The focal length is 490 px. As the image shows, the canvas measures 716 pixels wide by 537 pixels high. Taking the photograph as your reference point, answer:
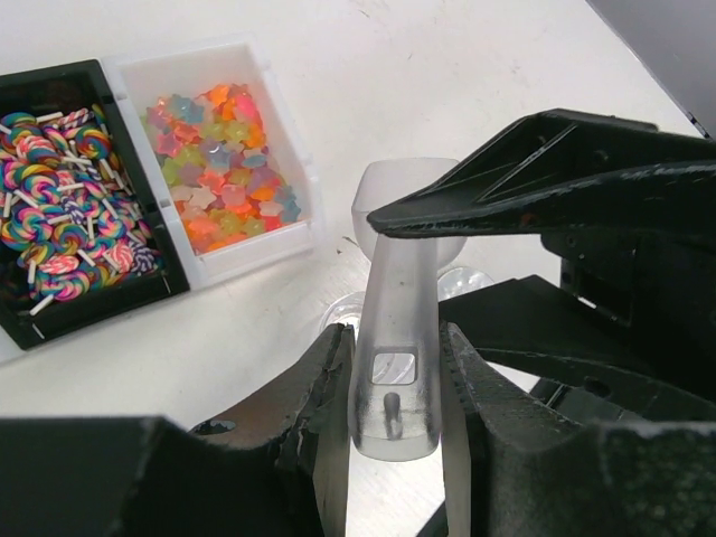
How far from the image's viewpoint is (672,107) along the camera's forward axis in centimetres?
62.6

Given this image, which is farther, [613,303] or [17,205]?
[17,205]

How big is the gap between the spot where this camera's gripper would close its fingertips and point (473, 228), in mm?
43

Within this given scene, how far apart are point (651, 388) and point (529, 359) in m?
0.041

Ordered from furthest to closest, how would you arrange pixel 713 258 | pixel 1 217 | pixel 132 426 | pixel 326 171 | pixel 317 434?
pixel 326 171 → pixel 1 217 → pixel 713 258 → pixel 317 434 → pixel 132 426

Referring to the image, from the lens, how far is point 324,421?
8.5 cm

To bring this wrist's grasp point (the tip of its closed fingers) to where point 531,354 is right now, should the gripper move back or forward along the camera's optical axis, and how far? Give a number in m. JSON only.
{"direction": "forward", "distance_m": 0.023}

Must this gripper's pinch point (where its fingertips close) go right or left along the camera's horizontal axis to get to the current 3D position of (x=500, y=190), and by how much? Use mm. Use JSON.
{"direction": "right", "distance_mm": 36}

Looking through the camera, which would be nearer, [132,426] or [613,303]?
[132,426]

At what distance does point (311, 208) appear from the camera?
16.38 inches

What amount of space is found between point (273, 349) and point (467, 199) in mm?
308

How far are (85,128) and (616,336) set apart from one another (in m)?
0.396

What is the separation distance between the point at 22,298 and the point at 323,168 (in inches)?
10.55

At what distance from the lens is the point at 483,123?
1.792 ft

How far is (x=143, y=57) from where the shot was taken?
39.0 cm

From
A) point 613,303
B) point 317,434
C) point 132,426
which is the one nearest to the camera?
point 132,426

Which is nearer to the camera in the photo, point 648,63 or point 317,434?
point 317,434

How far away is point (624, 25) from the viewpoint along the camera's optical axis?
2.199ft

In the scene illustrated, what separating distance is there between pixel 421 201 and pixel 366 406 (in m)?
0.080

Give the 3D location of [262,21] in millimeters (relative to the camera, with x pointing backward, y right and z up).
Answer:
(-511, -98, 254)

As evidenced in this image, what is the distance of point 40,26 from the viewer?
0.456 m

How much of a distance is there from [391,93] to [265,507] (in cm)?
52.1

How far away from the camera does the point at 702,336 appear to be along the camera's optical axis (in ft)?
0.496

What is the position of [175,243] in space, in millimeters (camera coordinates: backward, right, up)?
(-374, -135, 19)

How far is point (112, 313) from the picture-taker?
383 millimetres

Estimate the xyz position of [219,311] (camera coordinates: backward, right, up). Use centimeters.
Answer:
(-43.3, -11.9, -3.7)

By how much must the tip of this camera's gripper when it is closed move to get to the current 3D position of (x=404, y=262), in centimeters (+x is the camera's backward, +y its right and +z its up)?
(-2.5, 0.5, 2.2)
